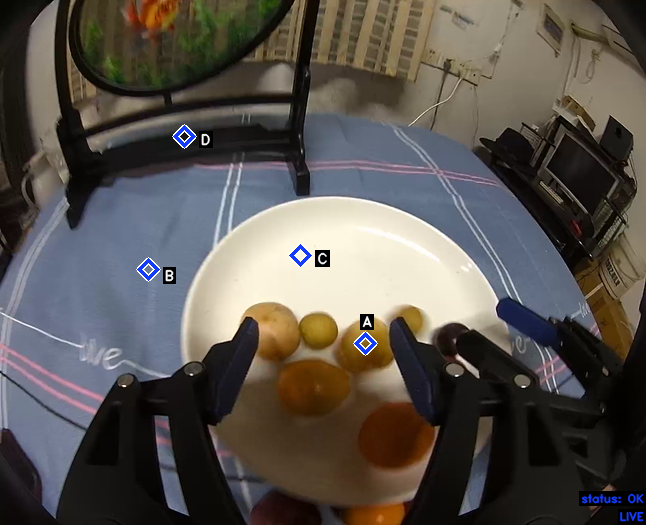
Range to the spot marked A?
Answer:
5.7 inches
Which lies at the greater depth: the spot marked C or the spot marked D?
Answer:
The spot marked D
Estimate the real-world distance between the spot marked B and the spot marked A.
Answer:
7.8 inches
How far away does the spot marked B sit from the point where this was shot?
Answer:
7.5 inches
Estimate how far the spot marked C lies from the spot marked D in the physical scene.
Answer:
9.1 inches
